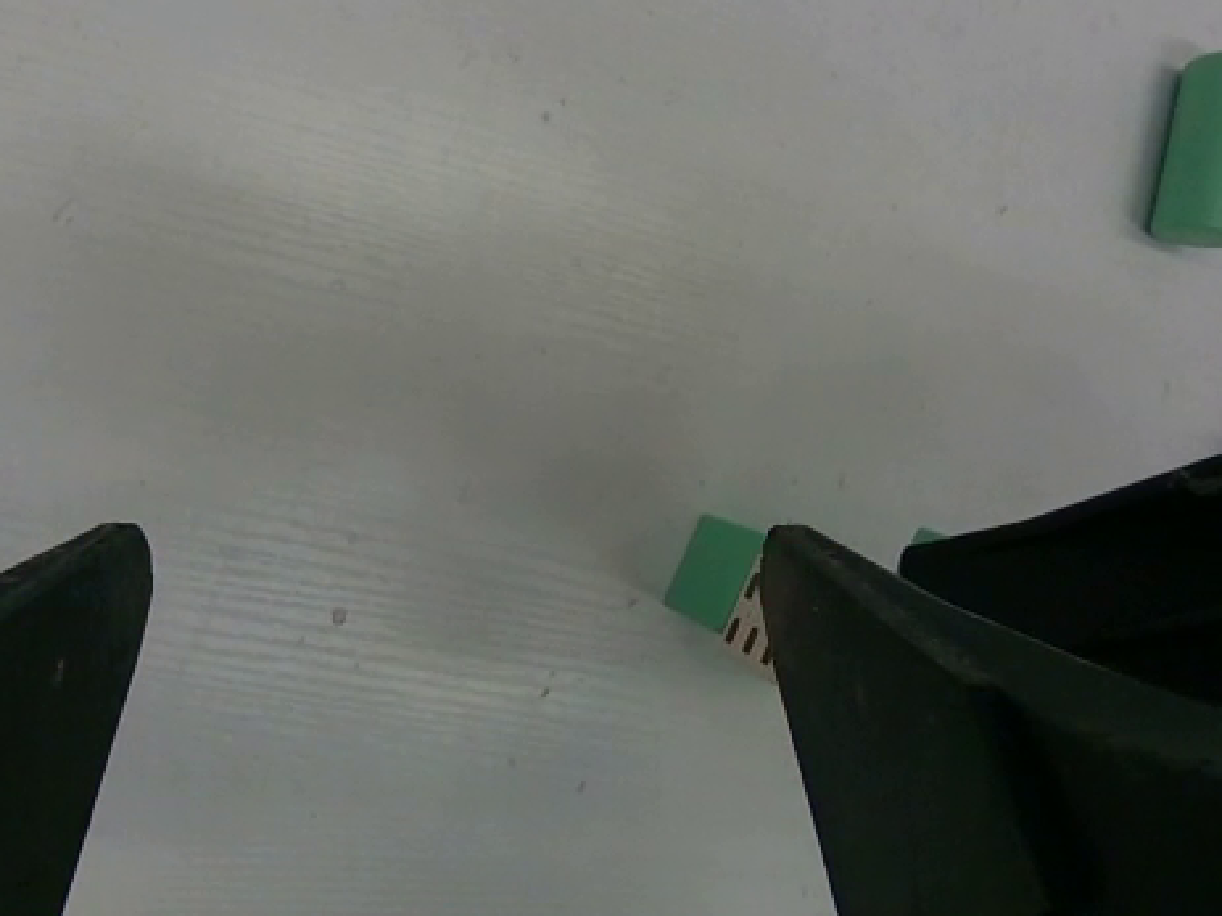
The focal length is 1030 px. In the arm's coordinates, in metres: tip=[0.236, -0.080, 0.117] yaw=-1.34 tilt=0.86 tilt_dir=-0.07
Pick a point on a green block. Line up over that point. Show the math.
Green block: at (711, 571)
Where the gripper would land: (312, 506)
Offset right in the picture ≈ 0.109 m
Offset up in the picture ≈ -0.021 m
Picture right, in the arm's axes = (cos(yaw), sin(yaw)) = (cos(-1.34), sin(-1.34)) = (0.229, -0.973)
Picture up, in the arm's axes = (-sin(yaw), cos(yaw)) = (0.973, 0.229)
Move = offset right × picture right + offset up × picture up = 0.109 × (0.229, -0.973) + (-0.021) × (0.973, 0.229) = (0.005, -0.111) m
New position = tip + move = (0.236, -0.080) + (0.005, -0.111) = (0.241, -0.191) m
Length of the move = √(0.005² + (-0.111)²) = 0.111 m
Lined up to begin with (within 0.02 m)? 0.111 ≥ 0.02, so no
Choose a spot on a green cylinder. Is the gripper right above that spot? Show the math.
Green cylinder: at (1220, 149)
Where the gripper would land: (312, 506)
Offset right in the picture ≈ 0.294 m
Offset up in the picture ≈ 0.110 m
Picture right, in the arm's axes = (cos(yaw), sin(yaw)) = (cos(-1.34), sin(-1.34)) = (0.229, -0.973)
Picture up, in the arm's axes = (-sin(yaw), cos(yaw)) = (0.973, 0.229)
Move = offset right × picture right + offset up × picture up = 0.294 × (0.229, -0.973) + 0.110 × (0.973, 0.229) = (0.174, -0.261) m
New position = tip + move = (0.236, -0.080) + (0.174, -0.261) = (0.410, -0.341) m
Length of the move = √(0.174² + (-0.261)²) = 0.314 m
Lined up (within 0.02 m)? 0.314 ≥ 0.02, so no
